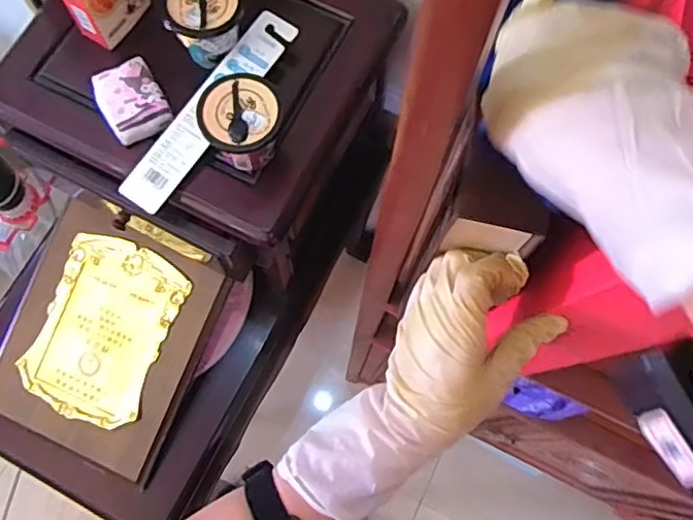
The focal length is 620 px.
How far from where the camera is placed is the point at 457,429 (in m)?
0.37

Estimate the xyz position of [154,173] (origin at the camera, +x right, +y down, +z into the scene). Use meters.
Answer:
(-0.177, -0.079, 0.560)

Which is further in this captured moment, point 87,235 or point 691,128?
point 87,235

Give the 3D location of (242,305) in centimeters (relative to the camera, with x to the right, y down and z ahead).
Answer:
(-13.4, 5.9, 78.6)

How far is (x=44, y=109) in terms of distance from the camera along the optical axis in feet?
2.01

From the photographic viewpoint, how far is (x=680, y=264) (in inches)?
8.12

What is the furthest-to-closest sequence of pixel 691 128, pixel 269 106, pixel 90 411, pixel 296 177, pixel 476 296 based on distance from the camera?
1. pixel 90 411
2. pixel 296 177
3. pixel 269 106
4. pixel 476 296
5. pixel 691 128

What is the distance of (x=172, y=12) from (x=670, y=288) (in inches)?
19.13

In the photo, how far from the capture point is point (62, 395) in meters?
0.71

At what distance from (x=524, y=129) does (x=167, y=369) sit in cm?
57.3

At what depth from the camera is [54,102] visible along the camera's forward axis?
2.020 ft

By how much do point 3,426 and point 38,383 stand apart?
0.08 m

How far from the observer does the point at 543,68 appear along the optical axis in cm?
25.4

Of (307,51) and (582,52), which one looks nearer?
(582,52)

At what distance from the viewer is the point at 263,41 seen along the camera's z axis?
58.7cm

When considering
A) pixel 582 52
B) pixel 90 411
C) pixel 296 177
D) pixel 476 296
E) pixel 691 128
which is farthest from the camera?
pixel 90 411

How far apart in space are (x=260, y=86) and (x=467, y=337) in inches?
11.71

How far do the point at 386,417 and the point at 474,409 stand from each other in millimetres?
55

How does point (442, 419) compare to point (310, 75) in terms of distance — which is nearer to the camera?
point (442, 419)

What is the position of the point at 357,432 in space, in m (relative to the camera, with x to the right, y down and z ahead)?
(0.006, 0.107, 0.383)

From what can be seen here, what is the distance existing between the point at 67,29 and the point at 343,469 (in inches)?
21.08

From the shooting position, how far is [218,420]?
2.492 ft

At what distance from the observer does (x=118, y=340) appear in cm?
73.1
